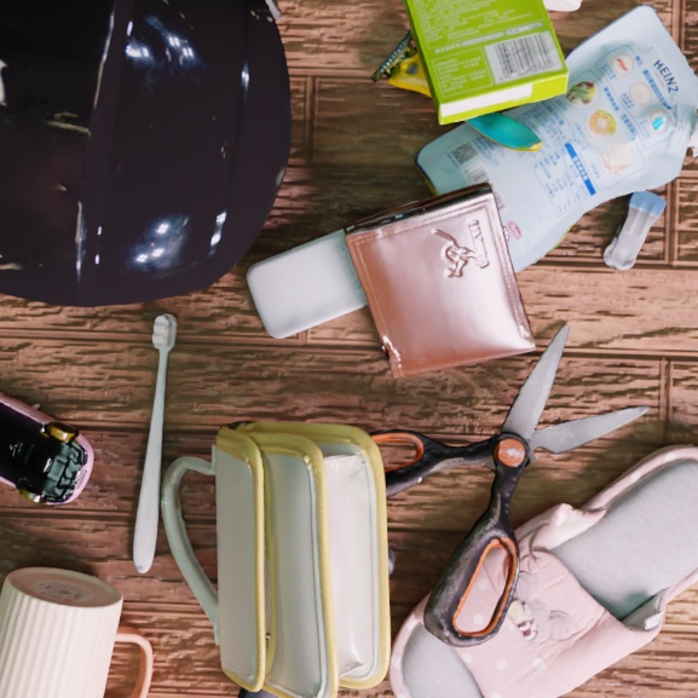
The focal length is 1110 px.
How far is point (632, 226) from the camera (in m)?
0.741
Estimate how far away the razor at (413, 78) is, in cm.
73.2
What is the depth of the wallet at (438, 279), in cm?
72.5
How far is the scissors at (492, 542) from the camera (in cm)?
72.0
